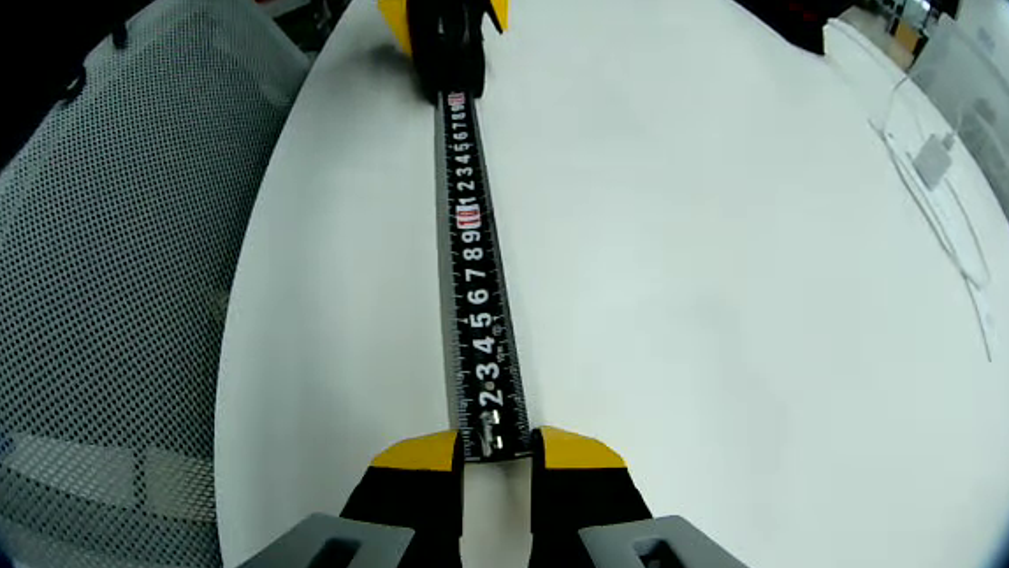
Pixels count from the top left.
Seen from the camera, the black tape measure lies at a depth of 0.117 m.
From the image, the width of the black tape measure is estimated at 0.026 m.
